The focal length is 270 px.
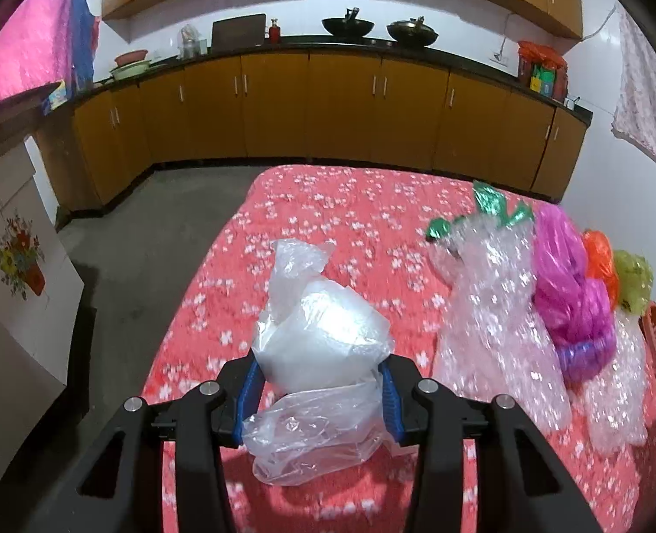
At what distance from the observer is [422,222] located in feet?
0.899

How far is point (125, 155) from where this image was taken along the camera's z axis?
1.193m

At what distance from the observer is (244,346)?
0.162m

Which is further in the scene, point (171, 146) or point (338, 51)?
point (171, 146)

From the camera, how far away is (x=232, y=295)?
0.193 m

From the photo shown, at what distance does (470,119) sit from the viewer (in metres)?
1.197

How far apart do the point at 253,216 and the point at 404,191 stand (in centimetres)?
18.9

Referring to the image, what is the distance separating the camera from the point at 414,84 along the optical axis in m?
1.122

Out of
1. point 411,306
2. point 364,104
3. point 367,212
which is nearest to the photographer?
point 411,306

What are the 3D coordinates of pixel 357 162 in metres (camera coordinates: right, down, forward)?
(0.181, -0.620, 1.517)

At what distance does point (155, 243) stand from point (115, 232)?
1.116ft

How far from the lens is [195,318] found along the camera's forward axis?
0.176m

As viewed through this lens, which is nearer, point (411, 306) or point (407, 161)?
point (411, 306)

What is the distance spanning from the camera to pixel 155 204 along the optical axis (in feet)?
4.050

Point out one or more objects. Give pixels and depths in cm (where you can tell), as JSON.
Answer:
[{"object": "red flowered table cover", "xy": [321, 212], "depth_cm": 27.9}, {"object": "magenta bag", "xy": [568, 290]}, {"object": "green foil wrapper", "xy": [489, 203], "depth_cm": 21.4}, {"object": "clear plastic bag", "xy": [321, 334]}, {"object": "orange bag", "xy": [598, 256]}, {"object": "yellow-green bag", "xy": [632, 278]}]

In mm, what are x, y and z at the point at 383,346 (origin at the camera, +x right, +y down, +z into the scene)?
(20, 29, 92)

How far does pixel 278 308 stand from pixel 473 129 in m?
1.646

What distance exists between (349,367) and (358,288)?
0.395 ft
